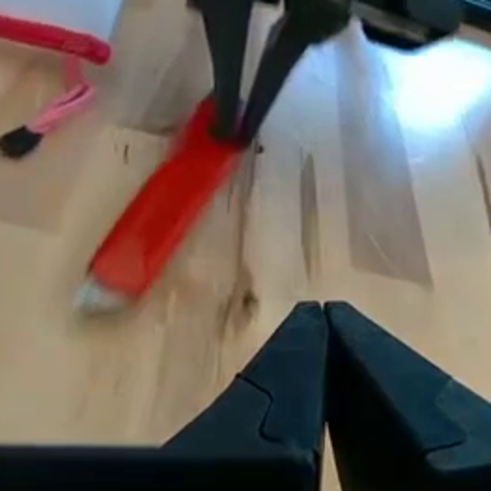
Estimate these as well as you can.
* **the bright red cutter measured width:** 1.1 inches.
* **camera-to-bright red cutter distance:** 10.3 inches.
